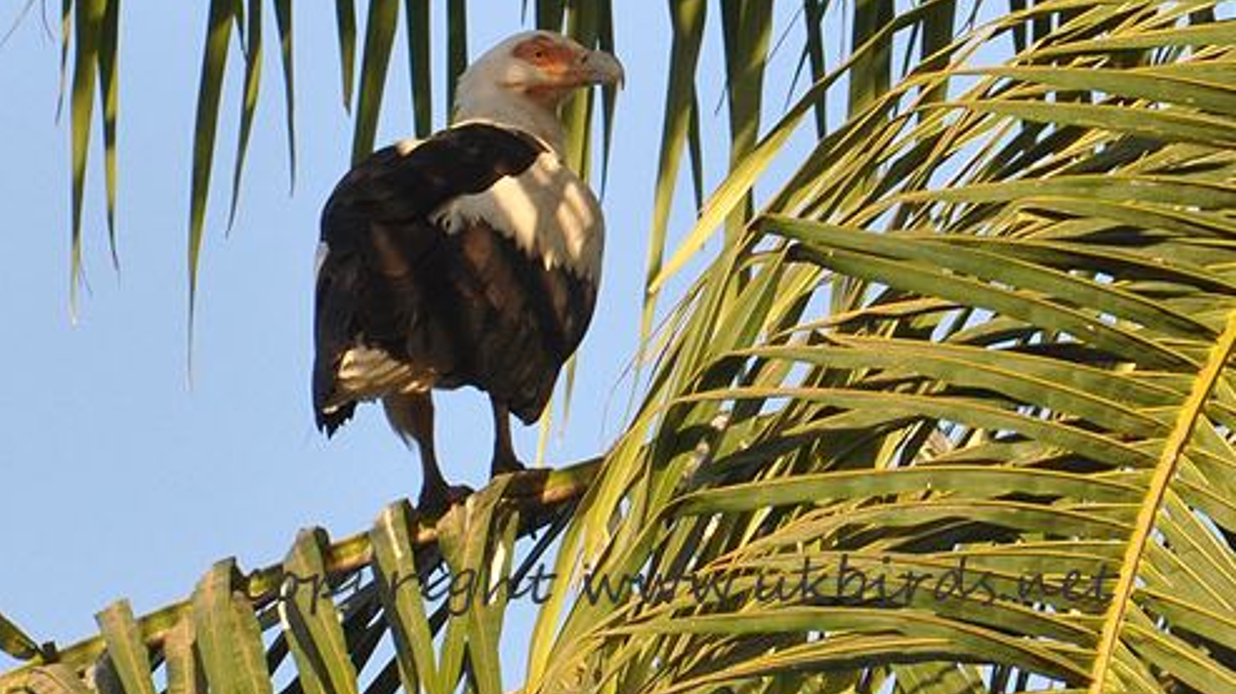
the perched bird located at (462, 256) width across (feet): 0.9
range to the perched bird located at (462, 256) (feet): 8.4
